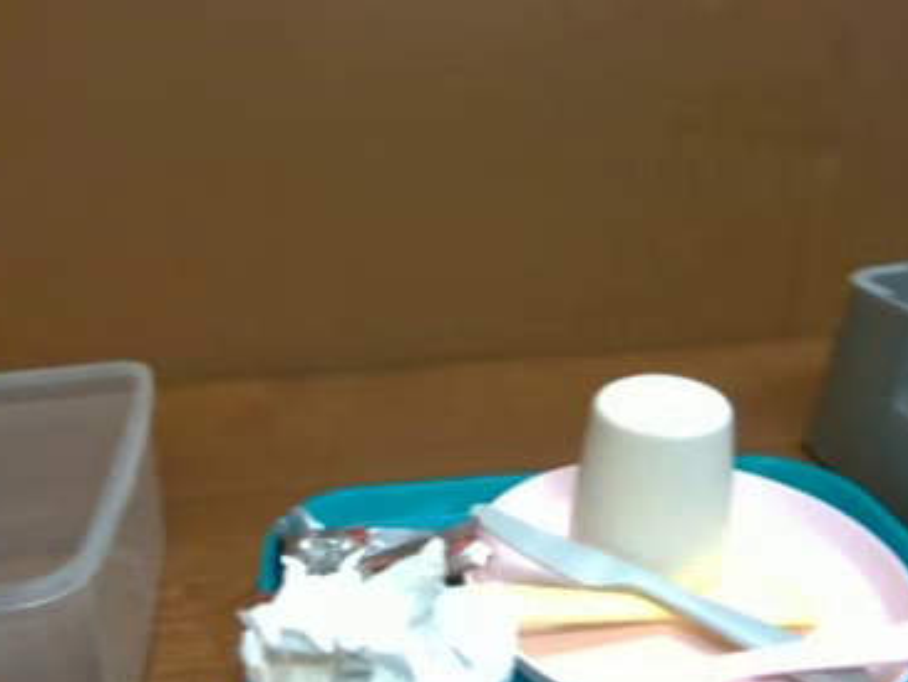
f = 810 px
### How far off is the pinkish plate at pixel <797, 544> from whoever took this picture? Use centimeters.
It's 38.0 cm away.

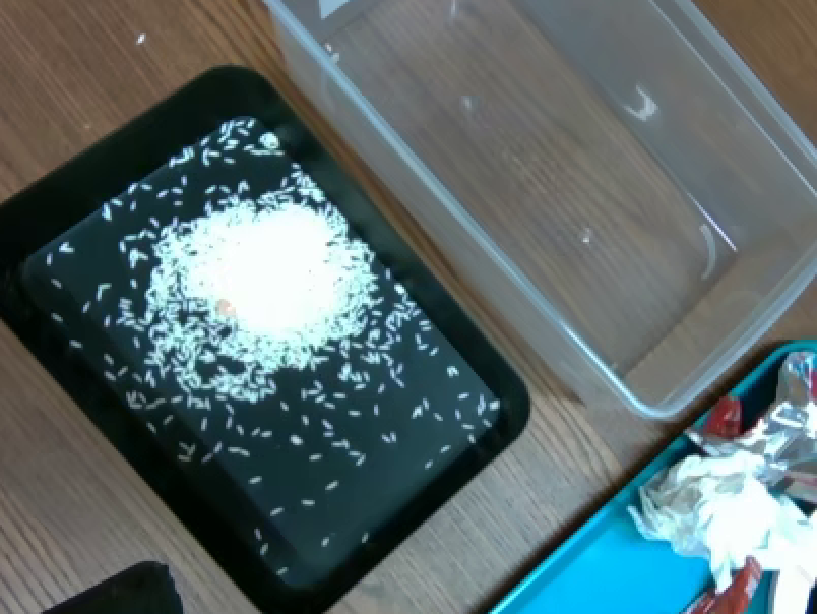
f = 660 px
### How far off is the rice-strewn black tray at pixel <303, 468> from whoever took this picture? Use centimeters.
It's 38.7 cm away.

